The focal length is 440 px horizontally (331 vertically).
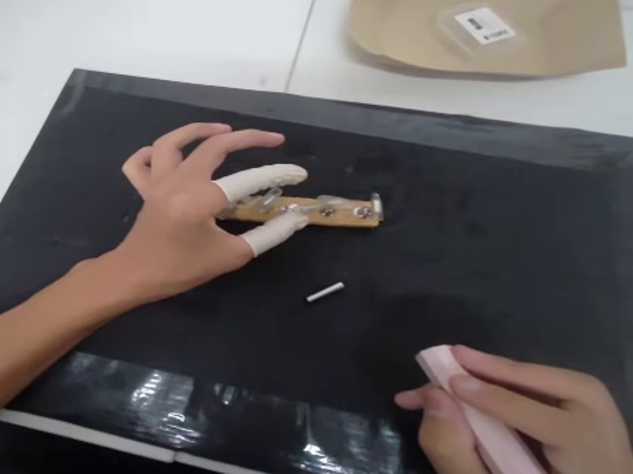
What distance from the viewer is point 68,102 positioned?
0.987 feet

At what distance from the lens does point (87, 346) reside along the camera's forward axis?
270 mm

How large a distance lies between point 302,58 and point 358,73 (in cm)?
4.8

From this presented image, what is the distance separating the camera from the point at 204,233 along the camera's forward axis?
235 millimetres

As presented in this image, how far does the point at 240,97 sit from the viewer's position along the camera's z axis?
32.6 cm

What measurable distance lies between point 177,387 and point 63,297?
0.345ft

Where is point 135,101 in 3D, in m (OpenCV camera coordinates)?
(-0.143, -0.142, 0.310)

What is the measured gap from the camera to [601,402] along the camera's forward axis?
8.72 inches

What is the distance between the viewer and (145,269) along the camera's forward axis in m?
0.232

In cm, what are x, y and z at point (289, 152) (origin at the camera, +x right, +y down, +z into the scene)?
(-2.0, -8.3, 31.6)

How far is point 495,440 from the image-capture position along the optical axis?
217 millimetres

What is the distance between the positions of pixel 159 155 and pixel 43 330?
0.469 ft

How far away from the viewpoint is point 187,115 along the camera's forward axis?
1.042 ft

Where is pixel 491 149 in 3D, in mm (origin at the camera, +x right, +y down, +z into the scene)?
(122, -86, 345)

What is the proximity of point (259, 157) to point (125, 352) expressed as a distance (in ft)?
0.641

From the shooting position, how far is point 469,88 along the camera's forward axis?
352mm

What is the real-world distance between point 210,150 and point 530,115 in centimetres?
24.9

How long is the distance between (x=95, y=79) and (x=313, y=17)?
200 mm
